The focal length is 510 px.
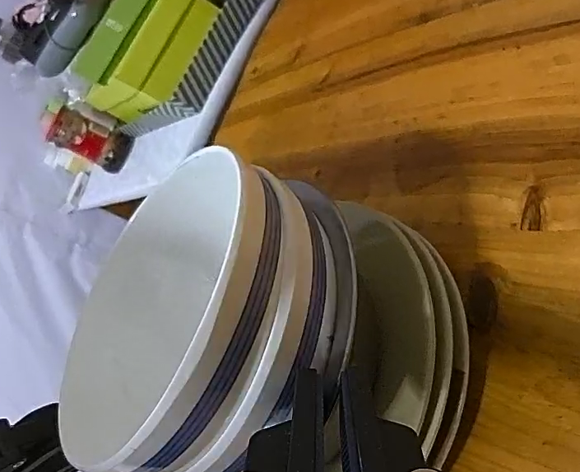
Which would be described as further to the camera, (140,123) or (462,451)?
(140,123)

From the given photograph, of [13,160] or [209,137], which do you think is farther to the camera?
[13,160]

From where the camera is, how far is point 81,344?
0.193 metres

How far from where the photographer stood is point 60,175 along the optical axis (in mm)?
1113

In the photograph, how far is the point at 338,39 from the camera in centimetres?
35.3

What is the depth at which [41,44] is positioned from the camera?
0.582 meters

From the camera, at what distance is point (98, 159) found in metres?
0.769

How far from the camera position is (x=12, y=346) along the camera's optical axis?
1.095 m

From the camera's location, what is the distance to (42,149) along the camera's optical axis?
3.560ft

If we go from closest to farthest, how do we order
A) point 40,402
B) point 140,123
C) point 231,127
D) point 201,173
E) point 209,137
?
1. point 201,173
2. point 231,127
3. point 209,137
4. point 140,123
5. point 40,402

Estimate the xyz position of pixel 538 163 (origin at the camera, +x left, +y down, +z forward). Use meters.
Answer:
(-0.095, -0.028, 0.176)

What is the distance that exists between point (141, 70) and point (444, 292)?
49.7 cm

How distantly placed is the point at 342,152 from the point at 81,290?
3.436 ft

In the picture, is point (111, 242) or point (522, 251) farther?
point (111, 242)

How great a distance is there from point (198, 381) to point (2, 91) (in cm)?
116.9

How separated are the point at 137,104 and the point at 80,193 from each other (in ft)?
1.563

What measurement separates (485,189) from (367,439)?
13.4 centimetres

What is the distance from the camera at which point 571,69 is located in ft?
0.582

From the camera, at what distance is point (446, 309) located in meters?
0.158

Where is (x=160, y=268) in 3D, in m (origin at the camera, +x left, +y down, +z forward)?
(0.052, 0.013, 0.198)

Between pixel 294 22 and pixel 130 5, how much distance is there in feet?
0.790

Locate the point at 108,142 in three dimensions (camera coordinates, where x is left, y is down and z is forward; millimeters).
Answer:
(293, -151, 768)

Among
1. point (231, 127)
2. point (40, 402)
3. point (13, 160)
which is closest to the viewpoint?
point (231, 127)
